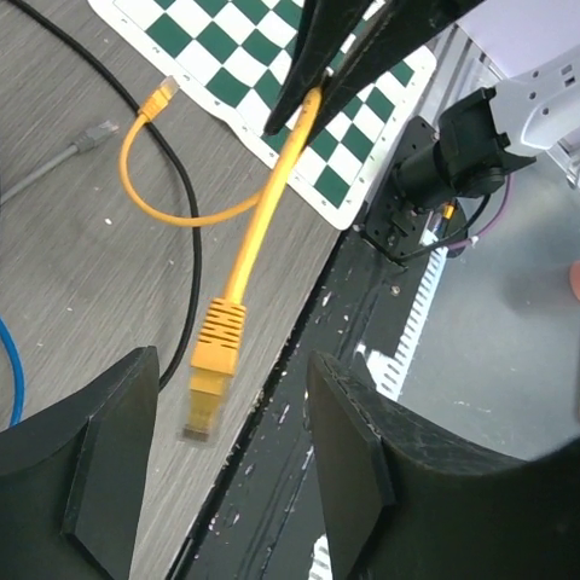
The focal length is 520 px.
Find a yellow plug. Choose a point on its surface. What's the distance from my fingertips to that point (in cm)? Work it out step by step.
Where the fingertips would meet: at (228, 355), depth ~ 14.9 cm
Yellow plug: at (215, 351), depth ~ 15.3 cm
Forward = object depth - fingertip depth = 15.3 - 14.9 = 0.4 cm
Right of the fingertips ~ -0.4 cm
Down from the fingertips ~ -0.1 cm
Total distance = sqrt(forward**2 + right**2 + down**2) = sqrt(0.4**2 + (-0.4)**2 + (-0.1)**2) = 0.6 cm
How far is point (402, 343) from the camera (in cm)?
55.0
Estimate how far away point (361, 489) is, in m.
0.082
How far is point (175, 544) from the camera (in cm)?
39.7
